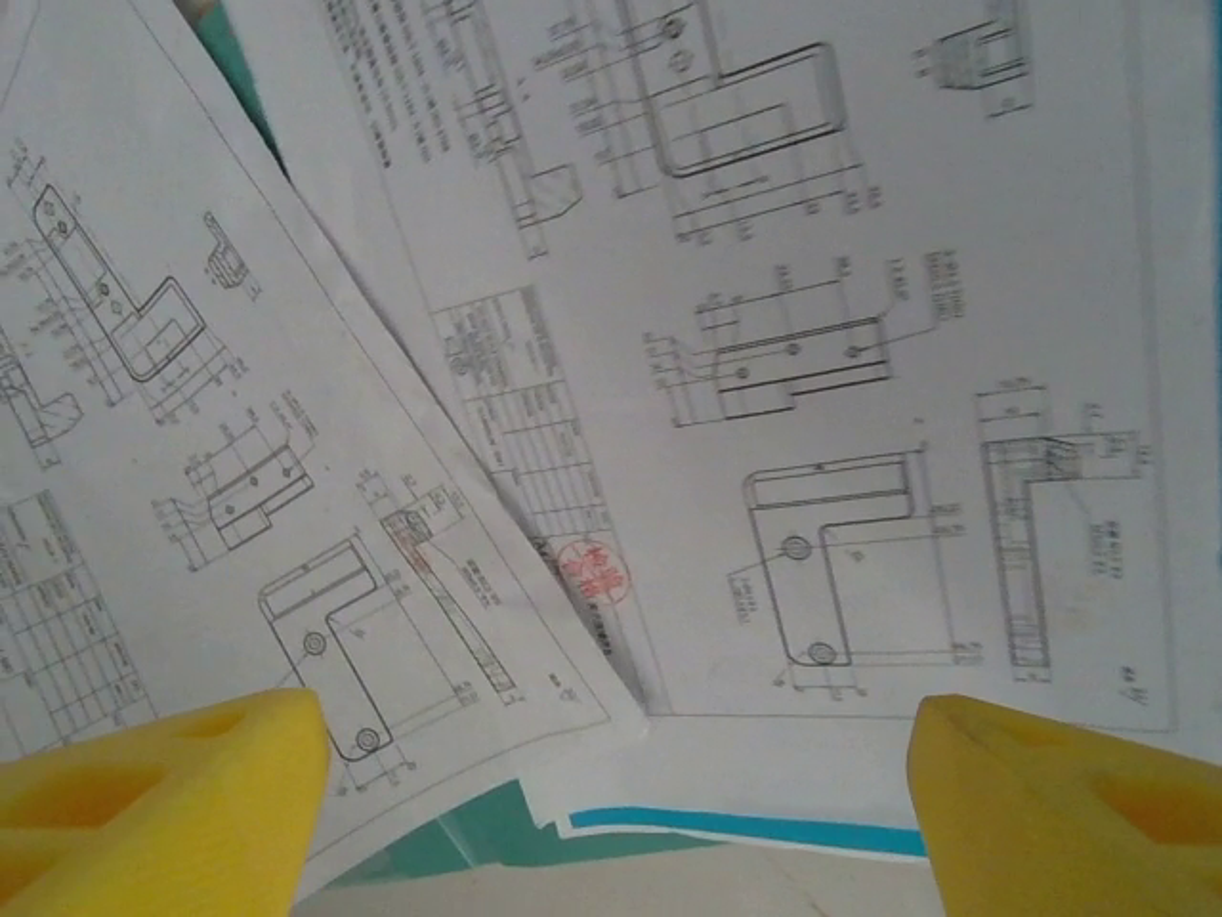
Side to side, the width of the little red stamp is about 1 in.
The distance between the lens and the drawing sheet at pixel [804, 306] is 7 in.
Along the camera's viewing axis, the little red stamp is 9 in out.
